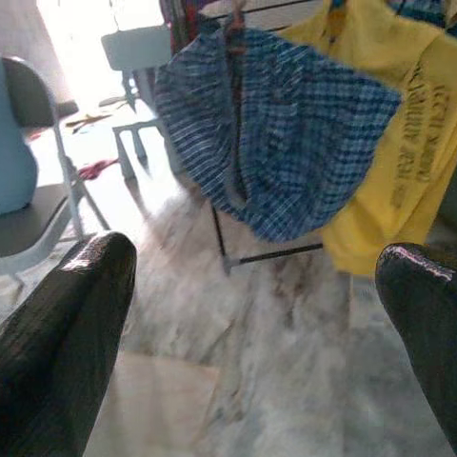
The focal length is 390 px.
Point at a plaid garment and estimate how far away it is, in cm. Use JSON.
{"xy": [314, 118], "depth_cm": 55.7}
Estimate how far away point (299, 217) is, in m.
0.66
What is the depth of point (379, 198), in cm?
63.7
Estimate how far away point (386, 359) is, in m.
0.89
